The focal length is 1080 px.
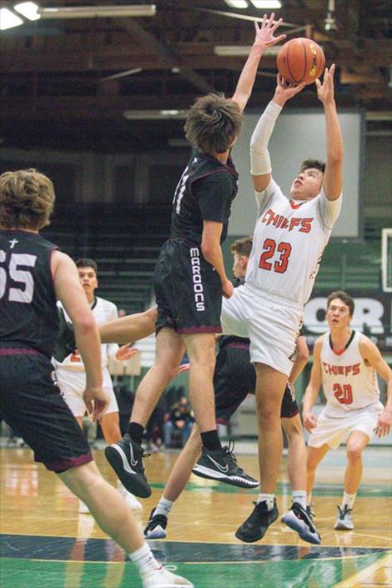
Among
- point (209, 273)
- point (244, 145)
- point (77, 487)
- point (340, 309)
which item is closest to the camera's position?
point (77, 487)

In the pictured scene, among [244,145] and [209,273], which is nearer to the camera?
[209,273]

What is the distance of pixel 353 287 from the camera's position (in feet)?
68.8

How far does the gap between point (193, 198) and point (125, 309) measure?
20.3m

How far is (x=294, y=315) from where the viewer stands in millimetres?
6414

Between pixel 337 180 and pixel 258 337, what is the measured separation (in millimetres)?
1016

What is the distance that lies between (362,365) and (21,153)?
19.1 m

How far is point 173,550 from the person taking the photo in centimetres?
763

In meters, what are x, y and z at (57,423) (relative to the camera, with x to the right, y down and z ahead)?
(-0.61, 0.57, 4.80)

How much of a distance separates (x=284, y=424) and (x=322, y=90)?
2.64m

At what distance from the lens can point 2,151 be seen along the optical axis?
27.6m

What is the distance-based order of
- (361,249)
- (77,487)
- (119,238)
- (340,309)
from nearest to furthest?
(77,487) < (340,309) < (361,249) < (119,238)

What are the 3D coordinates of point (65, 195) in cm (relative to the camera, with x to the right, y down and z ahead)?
(-331, -250, 2745)

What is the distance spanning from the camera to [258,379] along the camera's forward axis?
20.7 feet

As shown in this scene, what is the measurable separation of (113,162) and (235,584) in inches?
859

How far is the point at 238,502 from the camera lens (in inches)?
440

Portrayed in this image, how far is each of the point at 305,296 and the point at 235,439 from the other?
52.8 ft

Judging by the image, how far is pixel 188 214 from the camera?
19.7 feet

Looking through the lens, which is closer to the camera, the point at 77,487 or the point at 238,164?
the point at 77,487

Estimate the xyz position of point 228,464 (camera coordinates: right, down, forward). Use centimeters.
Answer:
(18, 94, 593)

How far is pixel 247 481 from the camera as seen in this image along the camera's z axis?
591 cm

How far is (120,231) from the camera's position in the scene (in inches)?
1053
